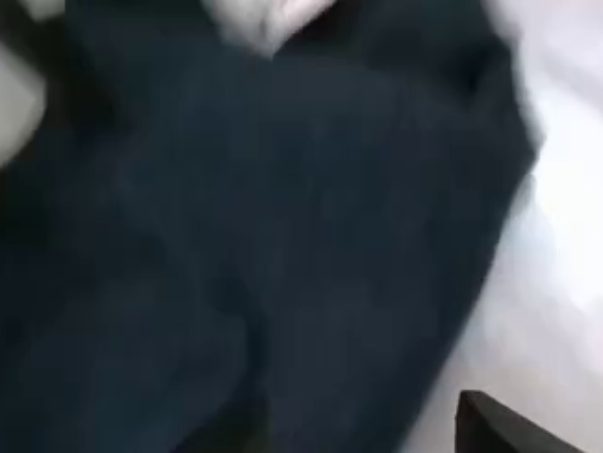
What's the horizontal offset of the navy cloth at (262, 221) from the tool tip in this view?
0.9 inches left.
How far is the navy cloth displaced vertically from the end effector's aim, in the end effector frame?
0.7 inches up.
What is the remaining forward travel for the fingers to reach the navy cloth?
3.5 inches.
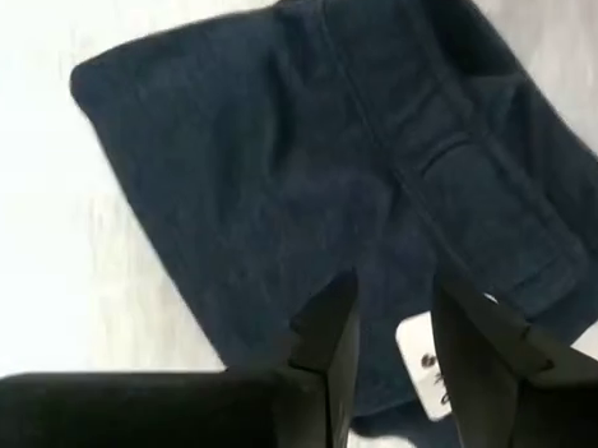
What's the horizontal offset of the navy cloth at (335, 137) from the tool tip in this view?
0.7 inches left.
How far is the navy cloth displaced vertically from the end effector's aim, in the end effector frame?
0.9 inches up.
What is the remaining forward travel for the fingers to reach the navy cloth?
4.0 inches.
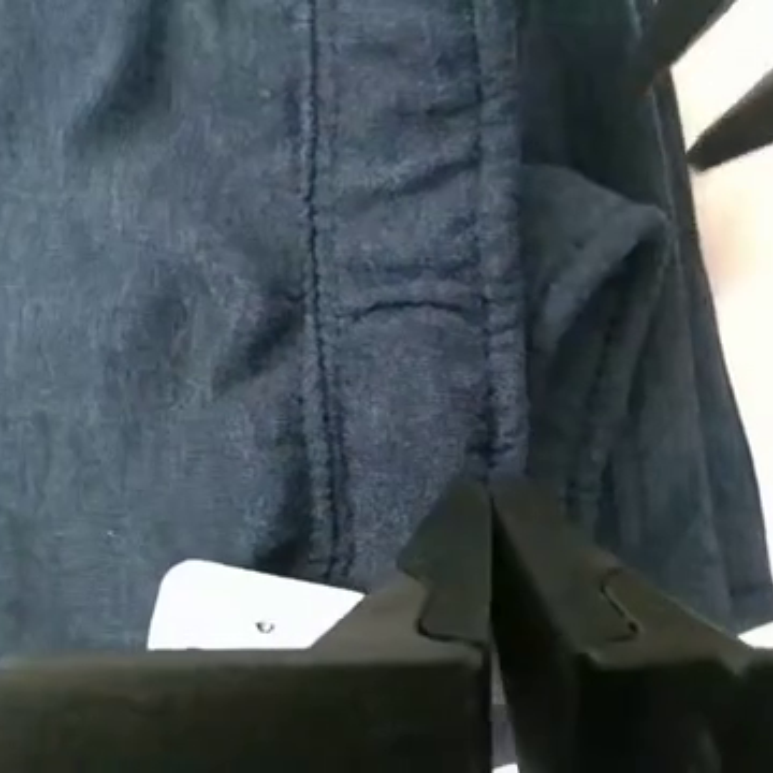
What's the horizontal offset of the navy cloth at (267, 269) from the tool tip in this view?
1.3 inches left.
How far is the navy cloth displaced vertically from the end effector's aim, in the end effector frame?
1.4 inches up.
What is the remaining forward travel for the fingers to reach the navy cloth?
0.4 inches.
